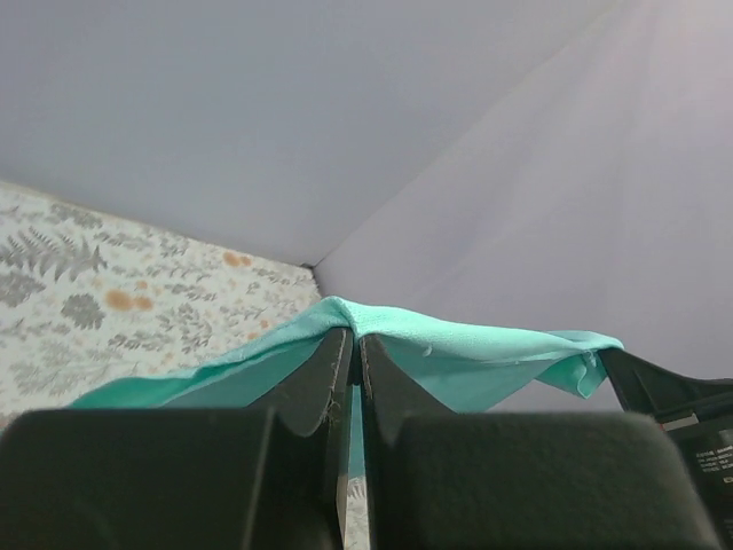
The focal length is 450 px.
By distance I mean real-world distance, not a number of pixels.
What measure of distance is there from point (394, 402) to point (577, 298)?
80.3cm

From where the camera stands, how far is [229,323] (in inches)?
33.31

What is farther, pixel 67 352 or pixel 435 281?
pixel 435 281

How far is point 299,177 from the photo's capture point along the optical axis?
3.002 ft

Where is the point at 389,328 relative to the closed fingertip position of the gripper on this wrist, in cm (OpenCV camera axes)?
(1.2, -0.1, 0.4)

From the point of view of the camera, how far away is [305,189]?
952 millimetres

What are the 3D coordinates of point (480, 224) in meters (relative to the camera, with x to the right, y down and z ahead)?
(0.254, -0.114, 0.927)

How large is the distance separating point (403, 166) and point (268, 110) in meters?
0.351

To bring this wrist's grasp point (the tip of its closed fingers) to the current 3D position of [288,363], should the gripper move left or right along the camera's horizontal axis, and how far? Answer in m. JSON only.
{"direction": "left", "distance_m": 0.023}

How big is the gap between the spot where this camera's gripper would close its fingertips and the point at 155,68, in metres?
0.654

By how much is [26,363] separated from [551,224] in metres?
0.851

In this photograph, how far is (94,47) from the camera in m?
0.591

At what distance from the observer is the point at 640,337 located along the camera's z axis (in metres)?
0.719

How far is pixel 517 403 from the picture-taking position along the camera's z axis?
832 millimetres

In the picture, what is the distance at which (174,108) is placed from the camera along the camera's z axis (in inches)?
27.60

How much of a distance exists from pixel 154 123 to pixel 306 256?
0.514m

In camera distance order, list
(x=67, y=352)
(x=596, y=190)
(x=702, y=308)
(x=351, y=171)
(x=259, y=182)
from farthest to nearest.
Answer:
(x=351, y=171)
(x=259, y=182)
(x=596, y=190)
(x=702, y=308)
(x=67, y=352)

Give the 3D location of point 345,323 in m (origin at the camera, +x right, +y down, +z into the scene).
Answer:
(-0.004, 0.014, 0.142)

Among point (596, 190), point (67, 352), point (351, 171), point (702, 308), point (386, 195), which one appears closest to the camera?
point (67, 352)

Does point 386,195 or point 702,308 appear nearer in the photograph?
point 702,308

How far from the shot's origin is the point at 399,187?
3.462 ft

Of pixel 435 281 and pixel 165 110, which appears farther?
pixel 435 281

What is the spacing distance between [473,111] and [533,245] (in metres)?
0.313

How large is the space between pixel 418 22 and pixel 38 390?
2.509ft

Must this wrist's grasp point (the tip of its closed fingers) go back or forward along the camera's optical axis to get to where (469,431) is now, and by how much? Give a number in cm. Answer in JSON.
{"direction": "back", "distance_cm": 11.7}

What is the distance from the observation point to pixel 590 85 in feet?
2.722

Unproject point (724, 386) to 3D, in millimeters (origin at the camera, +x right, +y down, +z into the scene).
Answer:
(333, 97, 402)
